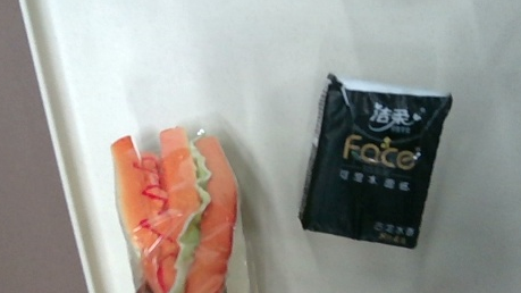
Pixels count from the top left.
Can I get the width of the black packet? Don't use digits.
fifty-one millimetres

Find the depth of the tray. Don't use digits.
two hundred seventeen millimetres

